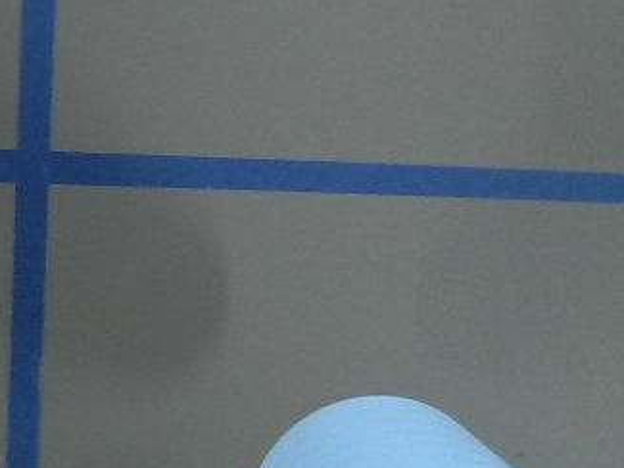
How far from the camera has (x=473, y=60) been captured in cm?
29.8

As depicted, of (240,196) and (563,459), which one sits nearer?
(240,196)

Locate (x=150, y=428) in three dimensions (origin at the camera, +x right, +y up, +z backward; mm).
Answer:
(-51, -62, -279)

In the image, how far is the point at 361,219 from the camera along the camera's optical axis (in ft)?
0.959

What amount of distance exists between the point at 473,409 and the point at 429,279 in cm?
4.8

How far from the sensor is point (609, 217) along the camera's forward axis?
317mm

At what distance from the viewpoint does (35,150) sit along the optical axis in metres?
0.261

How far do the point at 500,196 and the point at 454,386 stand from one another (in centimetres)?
6.5

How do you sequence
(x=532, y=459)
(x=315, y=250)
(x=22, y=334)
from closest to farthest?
(x=22, y=334) < (x=315, y=250) < (x=532, y=459)

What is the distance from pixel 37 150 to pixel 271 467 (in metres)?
0.124

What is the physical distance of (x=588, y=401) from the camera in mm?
321

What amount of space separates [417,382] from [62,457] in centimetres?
11.9

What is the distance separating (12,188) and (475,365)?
0.534ft

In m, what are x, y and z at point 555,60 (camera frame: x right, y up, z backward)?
(0.079, 0.057, -0.305)

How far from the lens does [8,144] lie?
0.259 metres

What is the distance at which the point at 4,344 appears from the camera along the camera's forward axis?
0.866ft

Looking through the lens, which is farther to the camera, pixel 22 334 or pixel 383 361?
pixel 383 361

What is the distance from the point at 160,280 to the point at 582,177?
0.478 feet

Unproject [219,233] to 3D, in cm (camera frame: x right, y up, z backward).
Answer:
(-2.9, 0.0, -28.0)

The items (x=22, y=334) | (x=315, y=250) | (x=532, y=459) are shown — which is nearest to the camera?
(x=22, y=334)

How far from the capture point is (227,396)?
285 mm

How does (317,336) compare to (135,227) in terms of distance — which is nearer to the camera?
(135,227)

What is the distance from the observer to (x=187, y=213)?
27.6 cm
